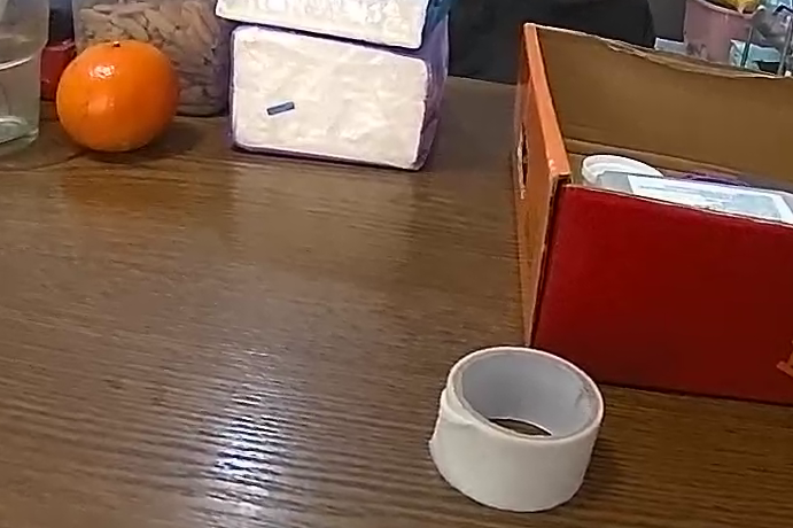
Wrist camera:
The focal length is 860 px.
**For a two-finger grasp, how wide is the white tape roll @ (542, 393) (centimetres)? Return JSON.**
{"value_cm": 4.3}

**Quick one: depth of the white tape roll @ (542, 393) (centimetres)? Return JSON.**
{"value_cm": 25.4}

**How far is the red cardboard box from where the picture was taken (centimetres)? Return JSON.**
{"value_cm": 26.6}

